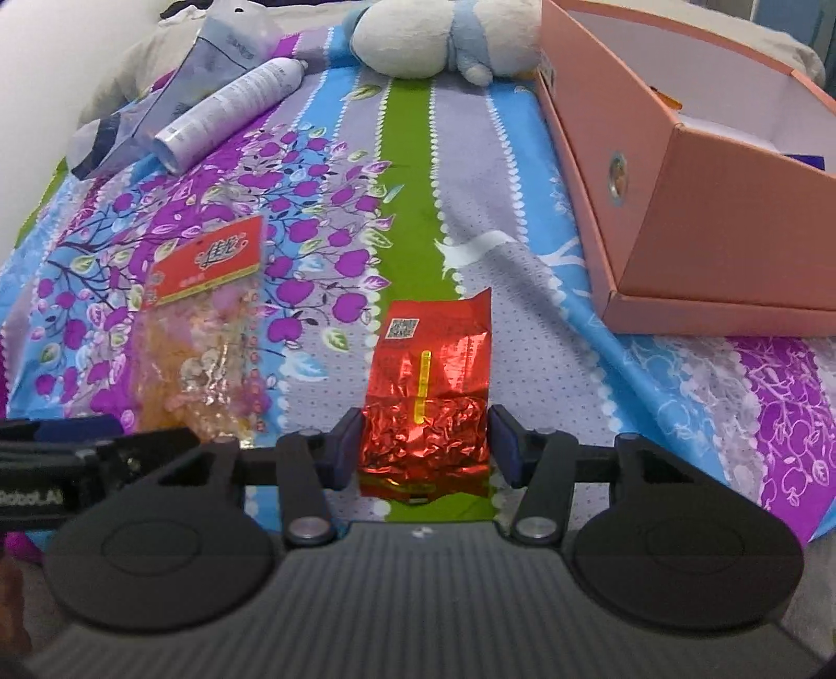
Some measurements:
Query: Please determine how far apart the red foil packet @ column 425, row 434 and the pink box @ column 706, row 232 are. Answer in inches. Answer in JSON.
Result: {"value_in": 5.4}
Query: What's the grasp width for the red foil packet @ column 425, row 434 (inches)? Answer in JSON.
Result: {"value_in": 1.8}
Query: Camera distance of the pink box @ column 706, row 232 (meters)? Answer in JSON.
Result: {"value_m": 0.124}
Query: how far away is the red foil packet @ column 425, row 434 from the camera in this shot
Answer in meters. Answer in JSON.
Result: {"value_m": 0.134}
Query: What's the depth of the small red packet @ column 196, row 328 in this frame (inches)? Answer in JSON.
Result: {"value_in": 7.8}
